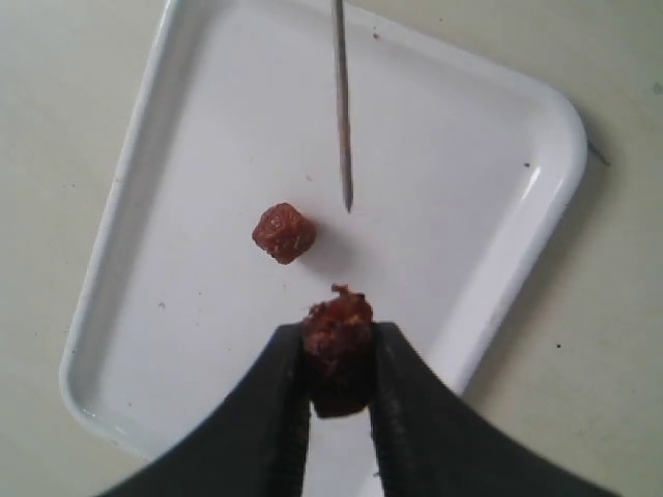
Verify: width of the wrinkled reddish-brown date located at (284, 233) > 4 centimeters?
A: No
B: Yes
A
what's the real distance the wrinkled reddish-brown date located at (284, 233) to the white tray located at (470, 152)
A: 19 centimeters
B: 4 centimeters
C: 9 centimeters
C
